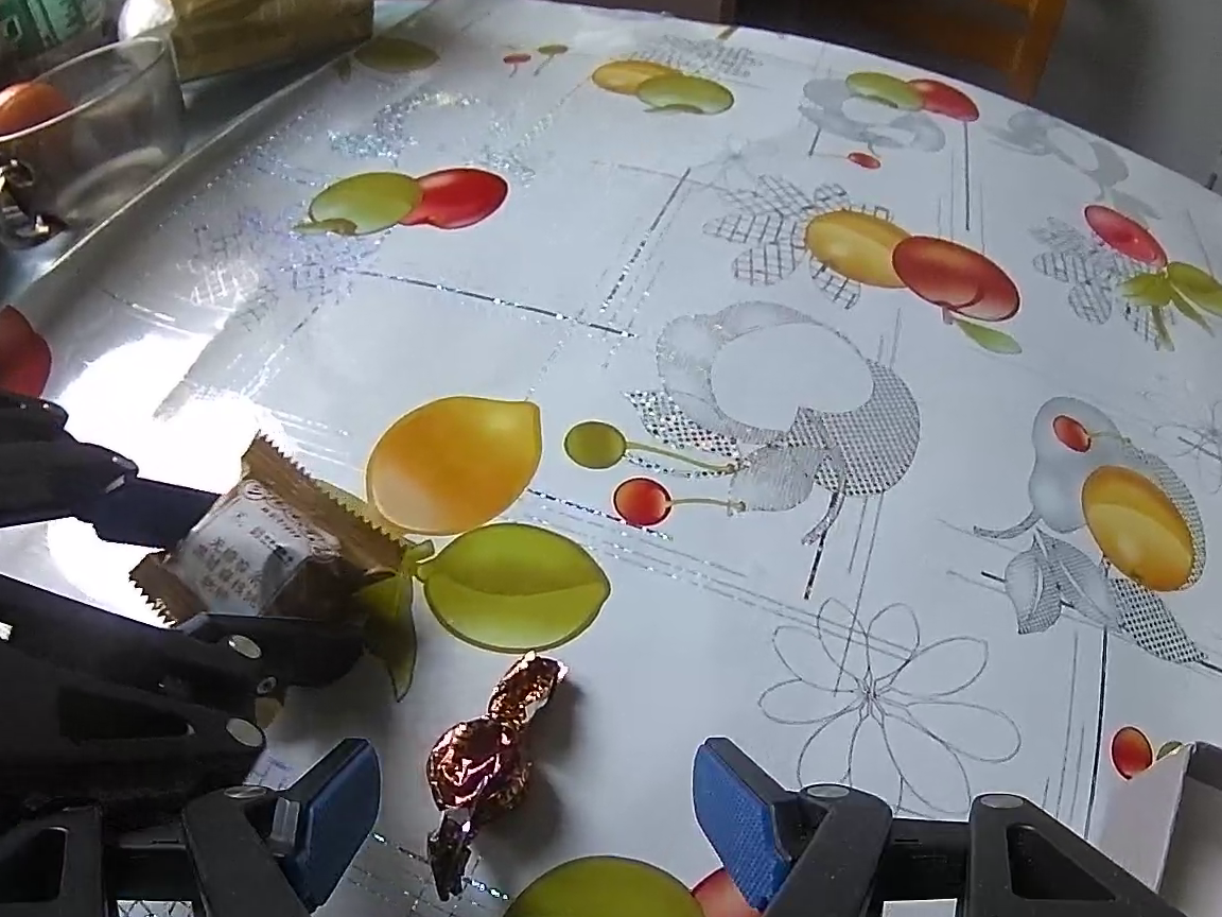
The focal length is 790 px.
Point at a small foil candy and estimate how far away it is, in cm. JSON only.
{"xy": [477, 763], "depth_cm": 18.0}
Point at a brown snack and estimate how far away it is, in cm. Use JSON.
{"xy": [277, 548], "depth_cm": 19.6}
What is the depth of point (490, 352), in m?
0.273
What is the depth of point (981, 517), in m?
0.228
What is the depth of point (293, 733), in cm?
20.0
